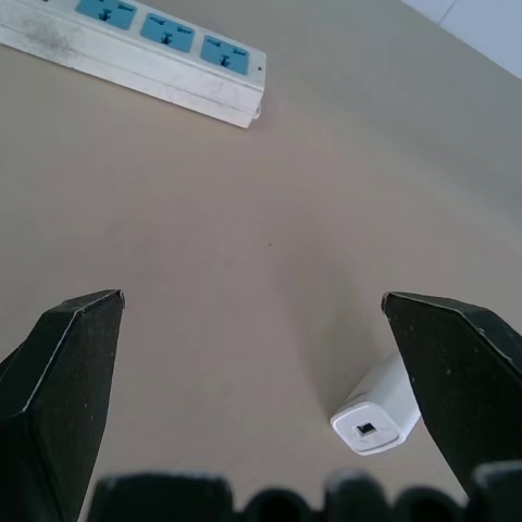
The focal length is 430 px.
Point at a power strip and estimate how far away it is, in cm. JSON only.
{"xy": [129, 44], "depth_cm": 26.5}
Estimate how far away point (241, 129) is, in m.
0.332
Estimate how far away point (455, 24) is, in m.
0.590
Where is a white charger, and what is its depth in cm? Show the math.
Position in the image: (377, 415)
Endpoints: (359, 385), (408, 434)
Size in the image = sqrt((408 - 359)^2 + (434 - 385)^2) = 69 px
Real size ≈ 3.2 cm
Depth = focal length * real size / size in the image = 430 * 3.2 / 69 = 19.9 cm
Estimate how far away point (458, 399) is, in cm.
7.4
